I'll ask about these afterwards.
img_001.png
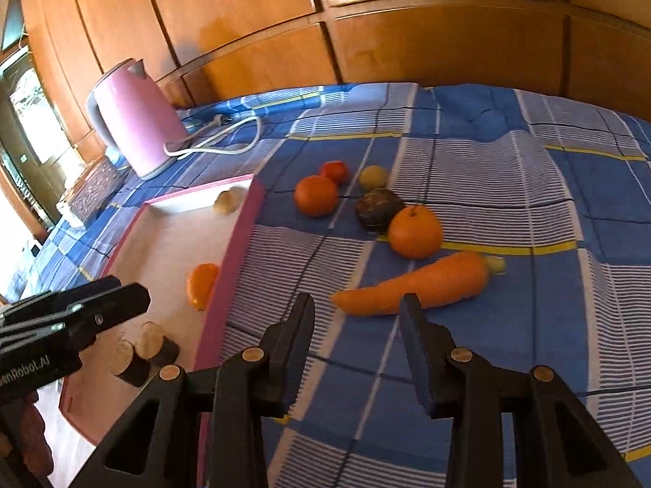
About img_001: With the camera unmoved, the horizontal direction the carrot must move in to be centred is left.
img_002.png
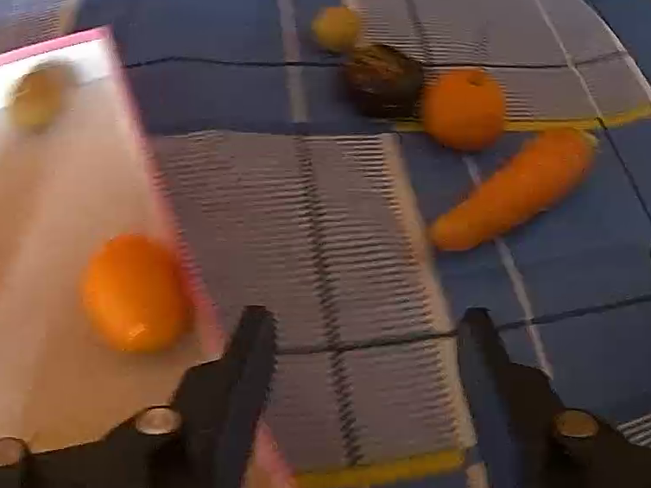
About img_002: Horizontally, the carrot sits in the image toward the right.
